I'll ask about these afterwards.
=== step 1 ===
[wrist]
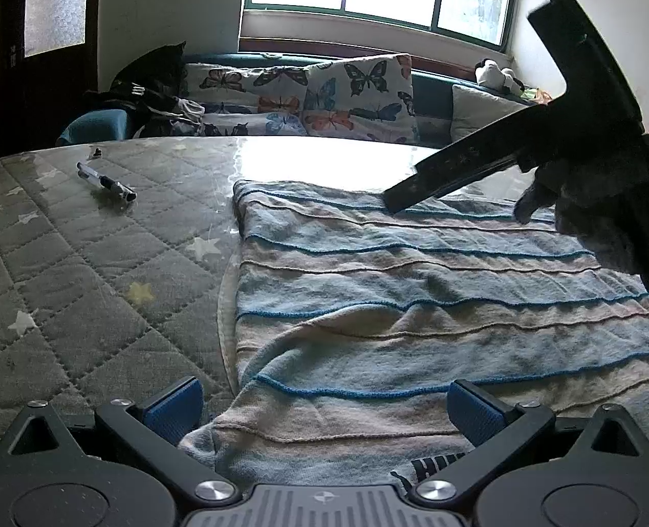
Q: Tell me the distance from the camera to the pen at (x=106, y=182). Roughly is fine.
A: 0.31 m
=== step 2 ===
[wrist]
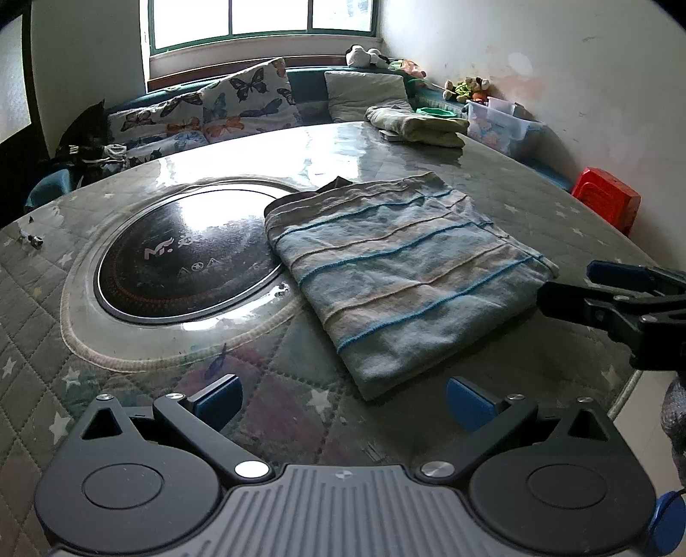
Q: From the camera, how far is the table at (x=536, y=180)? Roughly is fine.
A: 0.50 m
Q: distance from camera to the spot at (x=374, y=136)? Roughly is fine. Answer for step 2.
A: 0.56 m
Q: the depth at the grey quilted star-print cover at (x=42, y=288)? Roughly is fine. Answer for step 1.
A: 0.19 m
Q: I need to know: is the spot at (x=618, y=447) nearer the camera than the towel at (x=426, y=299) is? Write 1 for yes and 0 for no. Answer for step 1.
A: 1
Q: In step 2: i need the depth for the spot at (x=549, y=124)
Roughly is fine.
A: 1.37 m
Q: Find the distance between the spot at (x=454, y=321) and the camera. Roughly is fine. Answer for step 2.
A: 0.21 m
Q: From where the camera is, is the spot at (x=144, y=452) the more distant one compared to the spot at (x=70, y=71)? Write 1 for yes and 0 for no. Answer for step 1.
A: 0
